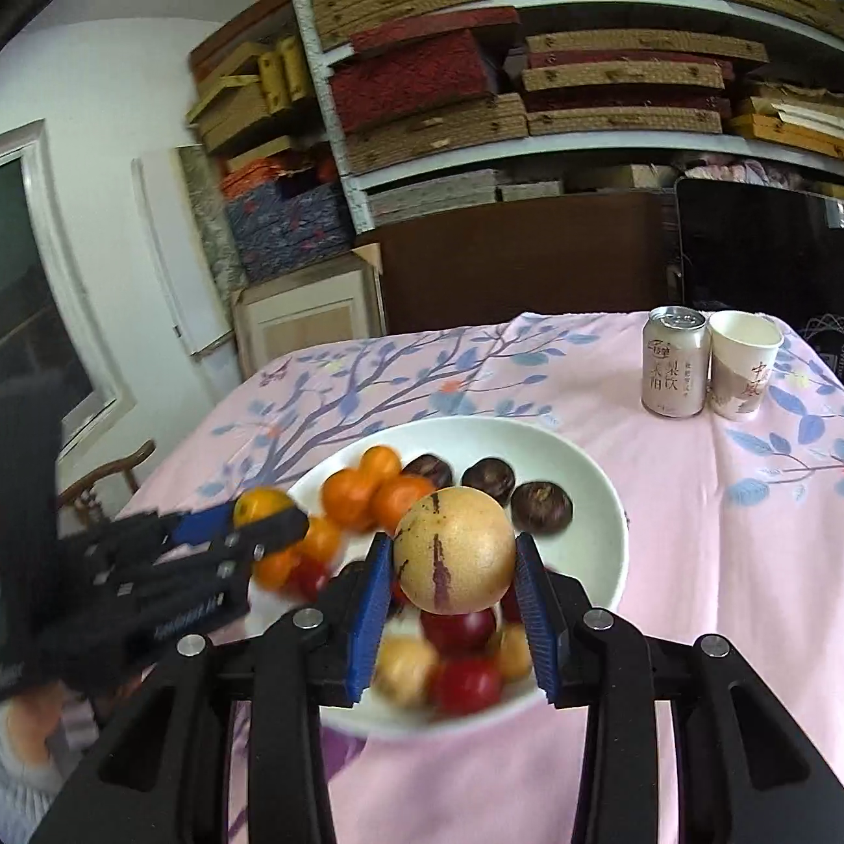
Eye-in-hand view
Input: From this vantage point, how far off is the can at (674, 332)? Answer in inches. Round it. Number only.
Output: 11
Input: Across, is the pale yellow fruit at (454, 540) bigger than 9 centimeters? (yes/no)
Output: no
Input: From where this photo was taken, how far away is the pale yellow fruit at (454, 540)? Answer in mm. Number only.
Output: 114
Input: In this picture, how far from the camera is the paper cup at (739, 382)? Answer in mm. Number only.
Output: 276
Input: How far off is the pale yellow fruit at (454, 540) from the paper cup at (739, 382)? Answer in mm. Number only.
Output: 302
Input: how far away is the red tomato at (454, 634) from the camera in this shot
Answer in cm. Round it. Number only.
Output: 18
